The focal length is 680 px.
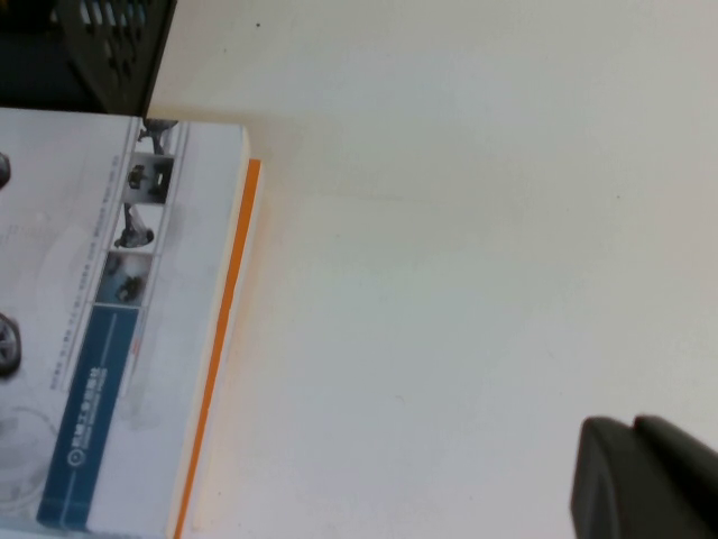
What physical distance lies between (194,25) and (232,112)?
6.9cm

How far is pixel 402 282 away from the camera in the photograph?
0.356 m

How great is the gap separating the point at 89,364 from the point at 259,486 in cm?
9.6

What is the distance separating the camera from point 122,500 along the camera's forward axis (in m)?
0.273

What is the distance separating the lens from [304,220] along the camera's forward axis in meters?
0.370

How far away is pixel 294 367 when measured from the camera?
0.341 meters

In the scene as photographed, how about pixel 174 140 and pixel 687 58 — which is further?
pixel 687 58

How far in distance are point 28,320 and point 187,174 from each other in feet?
0.315

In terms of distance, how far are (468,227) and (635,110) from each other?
12.2cm

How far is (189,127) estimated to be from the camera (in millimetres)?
334

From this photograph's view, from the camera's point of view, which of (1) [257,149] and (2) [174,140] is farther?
(1) [257,149]

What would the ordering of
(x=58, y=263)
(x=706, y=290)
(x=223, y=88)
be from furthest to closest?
(x=223, y=88) > (x=706, y=290) > (x=58, y=263)

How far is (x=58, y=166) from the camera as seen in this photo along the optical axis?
0.326 m

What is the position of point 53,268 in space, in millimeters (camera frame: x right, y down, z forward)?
(-136, -7, 307)

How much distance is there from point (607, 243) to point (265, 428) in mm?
202

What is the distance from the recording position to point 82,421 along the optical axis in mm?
283

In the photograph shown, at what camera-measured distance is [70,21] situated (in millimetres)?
300

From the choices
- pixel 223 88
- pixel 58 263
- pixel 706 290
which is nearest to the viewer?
pixel 58 263

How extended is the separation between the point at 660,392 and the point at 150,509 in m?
0.240

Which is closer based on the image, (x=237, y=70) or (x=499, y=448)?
(x=499, y=448)

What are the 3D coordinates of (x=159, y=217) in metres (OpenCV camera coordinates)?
(-0.091, -0.031, 0.317)

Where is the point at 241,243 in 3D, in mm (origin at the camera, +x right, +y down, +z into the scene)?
(-57, -20, 335)

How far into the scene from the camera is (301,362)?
34.2 cm
